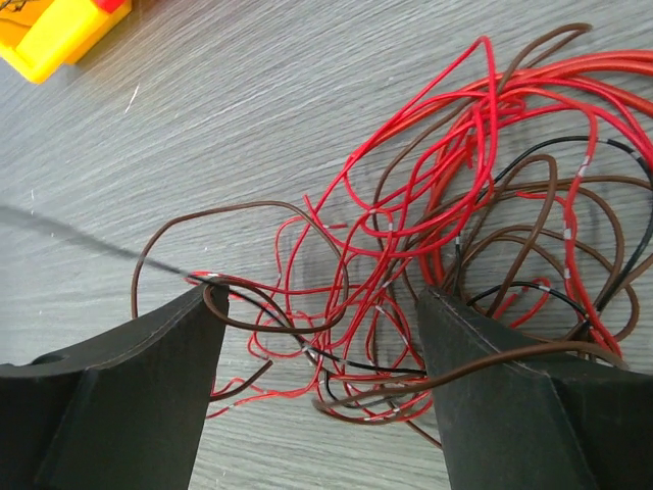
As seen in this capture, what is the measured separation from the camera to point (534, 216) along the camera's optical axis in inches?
5.47

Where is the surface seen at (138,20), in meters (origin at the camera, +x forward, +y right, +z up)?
(0.299, -0.144, 0.169)

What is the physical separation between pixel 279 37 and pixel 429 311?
6.61 inches

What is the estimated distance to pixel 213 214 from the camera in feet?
0.772

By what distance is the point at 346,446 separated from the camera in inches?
6.90

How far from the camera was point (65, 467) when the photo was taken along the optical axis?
64 millimetres

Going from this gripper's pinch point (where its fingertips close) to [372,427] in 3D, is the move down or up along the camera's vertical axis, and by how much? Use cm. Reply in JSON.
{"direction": "down", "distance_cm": 5.9}

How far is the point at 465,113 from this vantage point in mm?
150

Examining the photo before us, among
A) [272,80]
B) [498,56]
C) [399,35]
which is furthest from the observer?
[272,80]

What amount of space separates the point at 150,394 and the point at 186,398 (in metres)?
0.024

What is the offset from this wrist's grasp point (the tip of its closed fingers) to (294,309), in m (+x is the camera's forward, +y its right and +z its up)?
(0.047, -0.014, -0.014)

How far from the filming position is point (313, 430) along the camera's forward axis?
186 mm

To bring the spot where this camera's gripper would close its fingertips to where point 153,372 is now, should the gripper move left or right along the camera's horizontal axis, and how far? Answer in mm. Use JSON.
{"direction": "left", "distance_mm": 36}

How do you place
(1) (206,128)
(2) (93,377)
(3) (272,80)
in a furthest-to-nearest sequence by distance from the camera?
(1) (206,128) → (3) (272,80) → (2) (93,377)

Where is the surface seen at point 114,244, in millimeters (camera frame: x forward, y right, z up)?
(297, -160, 0)

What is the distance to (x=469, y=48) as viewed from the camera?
0.153 metres

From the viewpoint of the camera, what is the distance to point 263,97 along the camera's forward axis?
0.218m

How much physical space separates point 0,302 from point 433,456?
474 mm

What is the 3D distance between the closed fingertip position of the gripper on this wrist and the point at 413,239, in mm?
43

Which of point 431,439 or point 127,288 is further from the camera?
point 127,288

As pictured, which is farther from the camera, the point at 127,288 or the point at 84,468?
the point at 127,288

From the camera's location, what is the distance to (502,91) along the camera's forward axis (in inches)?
5.53

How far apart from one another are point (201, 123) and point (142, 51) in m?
0.100

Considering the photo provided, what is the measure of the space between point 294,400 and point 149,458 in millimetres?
112

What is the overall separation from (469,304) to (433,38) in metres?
0.110

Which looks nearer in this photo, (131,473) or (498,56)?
(131,473)

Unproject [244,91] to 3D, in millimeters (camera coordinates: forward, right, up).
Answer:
(227, -48, 87)
